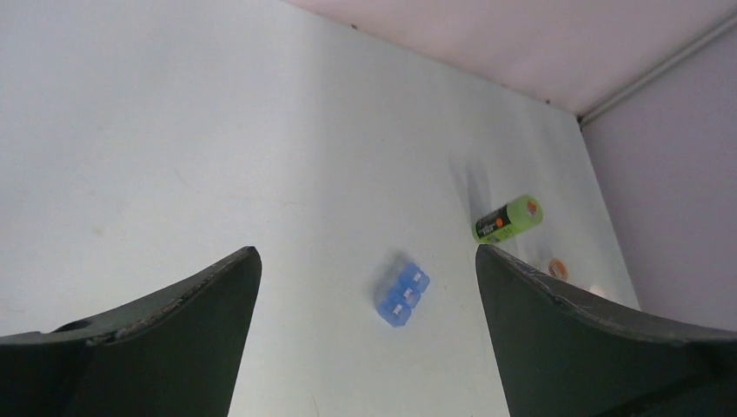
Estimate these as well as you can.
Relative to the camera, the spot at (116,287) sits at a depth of 377mm.
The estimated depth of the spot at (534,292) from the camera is 99mm.
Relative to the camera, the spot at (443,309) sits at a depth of 544mm.
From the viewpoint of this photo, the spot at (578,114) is 1002mm away.
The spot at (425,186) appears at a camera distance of 627mm.
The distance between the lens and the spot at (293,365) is 423mm.
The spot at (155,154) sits 450mm from the camera.
